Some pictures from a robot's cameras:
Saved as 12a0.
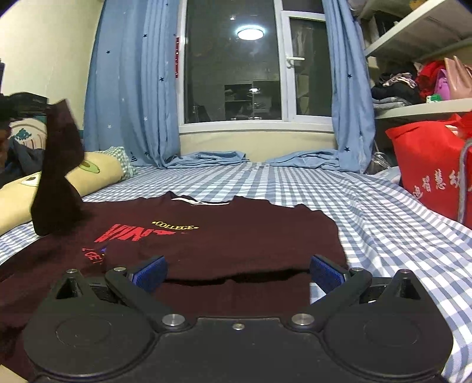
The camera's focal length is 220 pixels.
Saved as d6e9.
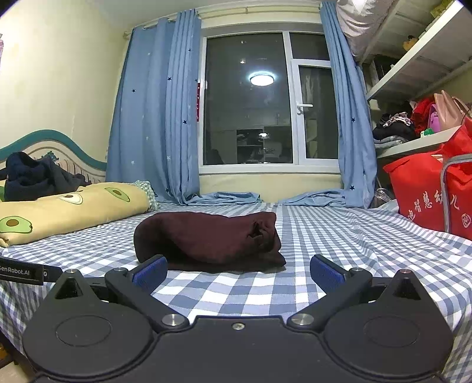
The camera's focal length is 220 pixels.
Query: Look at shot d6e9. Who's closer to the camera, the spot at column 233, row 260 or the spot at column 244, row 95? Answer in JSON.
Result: {"value": "spot at column 233, row 260"}
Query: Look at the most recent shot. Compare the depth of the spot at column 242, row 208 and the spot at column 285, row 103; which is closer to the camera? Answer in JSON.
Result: {"value": "spot at column 242, row 208"}
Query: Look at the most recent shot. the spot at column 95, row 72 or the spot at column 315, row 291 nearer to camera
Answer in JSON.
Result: {"value": "spot at column 315, row 291"}
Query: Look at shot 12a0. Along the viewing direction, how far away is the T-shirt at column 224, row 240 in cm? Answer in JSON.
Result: {"value_cm": 38.0}
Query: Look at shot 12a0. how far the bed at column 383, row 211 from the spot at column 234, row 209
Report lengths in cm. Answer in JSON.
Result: {"value_cm": 40.8}
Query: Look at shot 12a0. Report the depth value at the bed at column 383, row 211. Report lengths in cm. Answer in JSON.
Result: {"value_cm": 50.5}
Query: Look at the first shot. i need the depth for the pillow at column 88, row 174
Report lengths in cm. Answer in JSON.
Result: {"value_cm": 81.2}
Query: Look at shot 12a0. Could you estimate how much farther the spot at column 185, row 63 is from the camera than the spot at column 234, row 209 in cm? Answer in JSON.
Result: {"value_cm": 100.9}
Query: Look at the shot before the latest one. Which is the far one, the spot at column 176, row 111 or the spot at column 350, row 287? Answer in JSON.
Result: {"value": "spot at column 176, row 111"}
